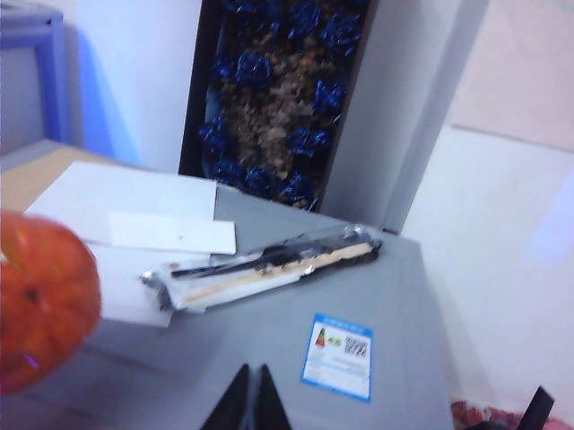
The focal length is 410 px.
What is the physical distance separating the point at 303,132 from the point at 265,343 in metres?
0.35

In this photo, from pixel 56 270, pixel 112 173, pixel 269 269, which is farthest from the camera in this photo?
pixel 112 173

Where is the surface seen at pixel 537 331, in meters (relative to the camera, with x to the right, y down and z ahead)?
(0.334, 0.160, 0.558)

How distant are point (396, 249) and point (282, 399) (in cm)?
22.4

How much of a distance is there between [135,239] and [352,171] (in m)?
0.45

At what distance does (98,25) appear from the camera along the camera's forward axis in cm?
68.9

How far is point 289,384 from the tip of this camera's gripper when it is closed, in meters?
0.17

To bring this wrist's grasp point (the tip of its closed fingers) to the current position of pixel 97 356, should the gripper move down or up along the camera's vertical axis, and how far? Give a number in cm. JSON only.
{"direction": "down", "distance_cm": 4.8}

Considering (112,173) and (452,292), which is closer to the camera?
(112,173)

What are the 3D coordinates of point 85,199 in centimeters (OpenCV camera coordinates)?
(-19.0, -1.3, 37.7)

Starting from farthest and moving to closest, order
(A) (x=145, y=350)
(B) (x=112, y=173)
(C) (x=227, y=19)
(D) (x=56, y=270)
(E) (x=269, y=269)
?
(C) (x=227, y=19) > (B) (x=112, y=173) > (E) (x=269, y=269) > (A) (x=145, y=350) > (D) (x=56, y=270)

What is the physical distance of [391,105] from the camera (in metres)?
0.65

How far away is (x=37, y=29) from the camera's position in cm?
62.2

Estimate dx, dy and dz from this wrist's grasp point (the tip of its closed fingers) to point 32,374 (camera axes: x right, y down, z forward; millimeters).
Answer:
(-94, 27, 67)

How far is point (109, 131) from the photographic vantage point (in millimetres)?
779

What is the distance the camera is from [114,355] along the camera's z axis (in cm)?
24.6

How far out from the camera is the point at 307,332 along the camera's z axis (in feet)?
0.96

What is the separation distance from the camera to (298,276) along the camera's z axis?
33.2cm

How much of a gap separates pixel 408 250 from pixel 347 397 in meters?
0.21

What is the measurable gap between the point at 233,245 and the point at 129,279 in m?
0.09

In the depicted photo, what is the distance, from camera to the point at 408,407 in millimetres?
257

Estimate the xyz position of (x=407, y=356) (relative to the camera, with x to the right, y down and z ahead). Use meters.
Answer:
(0.083, 0.103, 0.295)

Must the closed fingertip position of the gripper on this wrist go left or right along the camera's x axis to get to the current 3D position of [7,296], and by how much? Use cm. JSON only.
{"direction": "left", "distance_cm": 9.8}

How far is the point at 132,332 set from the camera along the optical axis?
26.3cm

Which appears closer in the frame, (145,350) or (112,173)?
(145,350)

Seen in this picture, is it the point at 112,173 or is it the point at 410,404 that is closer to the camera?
the point at 410,404

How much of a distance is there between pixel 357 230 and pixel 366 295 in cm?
9.0
